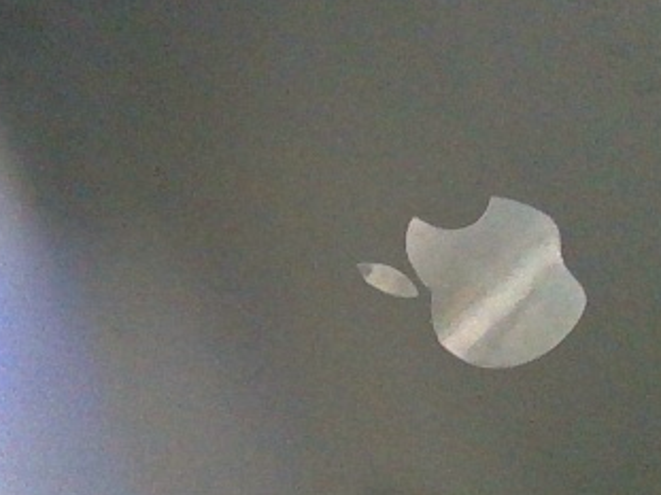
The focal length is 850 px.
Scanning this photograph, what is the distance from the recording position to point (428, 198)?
0.150m

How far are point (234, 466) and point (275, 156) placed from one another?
5.5cm

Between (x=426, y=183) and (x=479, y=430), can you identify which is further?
(x=426, y=183)

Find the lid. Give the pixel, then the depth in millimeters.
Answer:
[196, 162], 142 millimeters

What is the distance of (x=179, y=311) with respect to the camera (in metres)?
0.127

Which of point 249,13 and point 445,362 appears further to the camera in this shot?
point 249,13

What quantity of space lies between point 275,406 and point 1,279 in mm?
47

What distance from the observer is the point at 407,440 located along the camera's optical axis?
0.409ft

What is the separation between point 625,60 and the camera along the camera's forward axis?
0.182 meters

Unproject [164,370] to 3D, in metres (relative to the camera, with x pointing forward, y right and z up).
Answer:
(0.122, -0.024, -0.018)

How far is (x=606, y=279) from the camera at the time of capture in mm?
152

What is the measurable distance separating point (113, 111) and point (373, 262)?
0.051m

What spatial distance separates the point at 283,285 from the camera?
133mm

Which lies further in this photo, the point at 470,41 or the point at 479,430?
the point at 470,41

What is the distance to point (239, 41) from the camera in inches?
6.21

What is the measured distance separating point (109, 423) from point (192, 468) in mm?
14

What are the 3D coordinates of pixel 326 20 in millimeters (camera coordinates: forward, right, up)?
(165, -1, 42)

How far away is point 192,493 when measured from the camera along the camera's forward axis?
11.3cm
